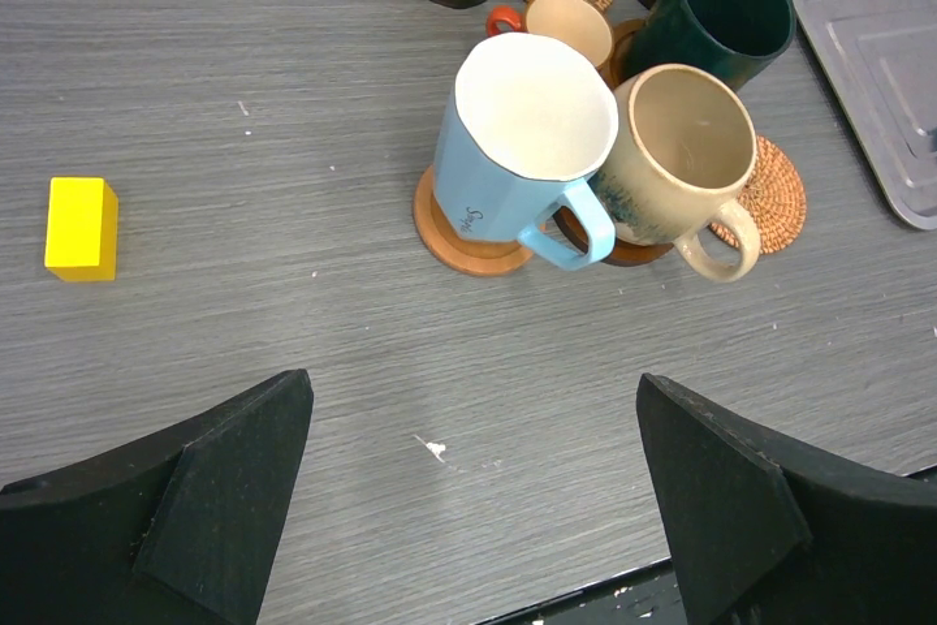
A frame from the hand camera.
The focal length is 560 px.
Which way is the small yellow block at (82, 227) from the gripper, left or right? Left
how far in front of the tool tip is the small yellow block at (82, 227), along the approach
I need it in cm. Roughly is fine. 14 centimetres
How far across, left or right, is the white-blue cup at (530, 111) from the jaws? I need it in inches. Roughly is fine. Right: 1 inch
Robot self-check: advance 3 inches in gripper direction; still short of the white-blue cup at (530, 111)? Yes
